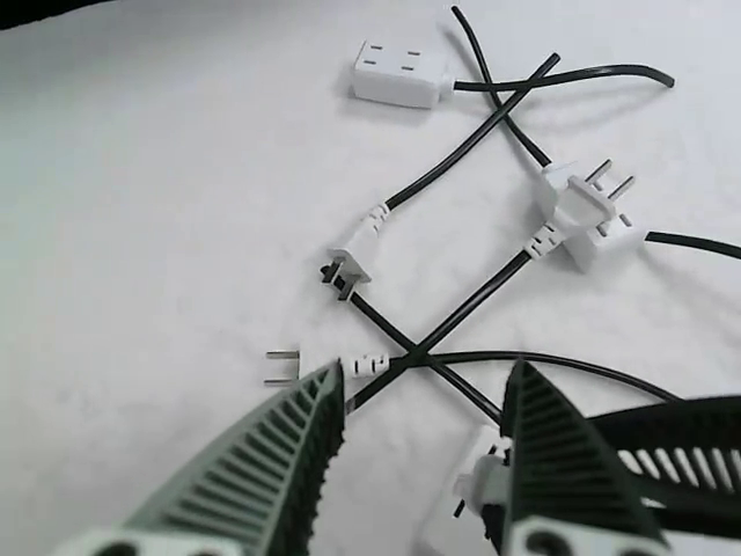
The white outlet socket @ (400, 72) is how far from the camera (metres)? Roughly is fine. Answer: In camera coordinates, the white outlet socket @ (400, 72) has a depth of 0.29 metres.
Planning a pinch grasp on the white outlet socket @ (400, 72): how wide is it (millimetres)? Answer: Measured across, the white outlet socket @ (400, 72) comes to 31 millimetres.
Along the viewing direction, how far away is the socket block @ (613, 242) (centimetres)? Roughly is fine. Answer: Measured from the camera, the socket block @ (613, 242) is 23 centimetres away.
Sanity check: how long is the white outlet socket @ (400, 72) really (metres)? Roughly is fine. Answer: The real-world length of the white outlet socket @ (400, 72) comes to approximately 0.06 metres.
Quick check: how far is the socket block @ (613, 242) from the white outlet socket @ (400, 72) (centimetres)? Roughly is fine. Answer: The direct distance between the socket block @ (613, 242) and the white outlet socket @ (400, 72) works out to 15 centimetres.
